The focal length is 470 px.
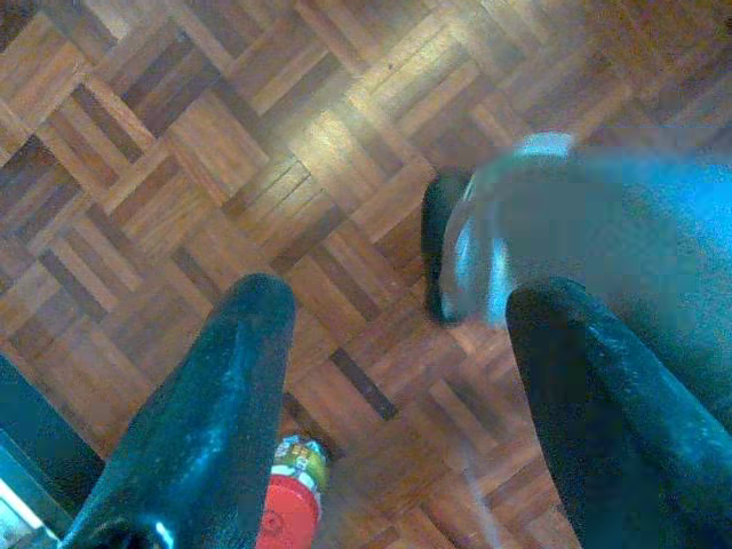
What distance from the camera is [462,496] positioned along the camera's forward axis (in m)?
0.664

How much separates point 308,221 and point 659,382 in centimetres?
57.5

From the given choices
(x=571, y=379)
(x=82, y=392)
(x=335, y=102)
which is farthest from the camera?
(x=82, y=392)

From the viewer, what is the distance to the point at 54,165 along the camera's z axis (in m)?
0.633

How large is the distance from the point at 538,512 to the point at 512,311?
683 mm

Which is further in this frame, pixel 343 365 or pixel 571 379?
pixel 343 365

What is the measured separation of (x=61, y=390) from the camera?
68.4 cm

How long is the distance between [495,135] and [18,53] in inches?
25.49

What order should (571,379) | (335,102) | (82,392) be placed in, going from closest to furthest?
(571,379) < (335,102) < (82,392)

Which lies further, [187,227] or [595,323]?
[187,227]

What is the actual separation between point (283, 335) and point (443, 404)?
59.6 centimetres

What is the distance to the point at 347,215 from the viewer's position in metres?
0.612

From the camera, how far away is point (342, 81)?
588mm

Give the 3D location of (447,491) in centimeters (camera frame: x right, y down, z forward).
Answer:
(11.6, 31.4, 66.5)

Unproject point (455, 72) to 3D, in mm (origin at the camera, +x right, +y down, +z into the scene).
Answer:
(111, -257, 575)

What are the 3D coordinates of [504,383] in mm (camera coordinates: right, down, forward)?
(189, 149, 631)

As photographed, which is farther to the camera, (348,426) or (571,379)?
(348,426)

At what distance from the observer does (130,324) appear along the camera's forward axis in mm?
661

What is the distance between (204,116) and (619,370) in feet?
2.099

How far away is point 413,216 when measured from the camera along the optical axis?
60.5cm

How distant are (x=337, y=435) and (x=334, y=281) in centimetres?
22.7

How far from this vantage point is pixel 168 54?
0.599m

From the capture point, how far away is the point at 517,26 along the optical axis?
1.845 feet
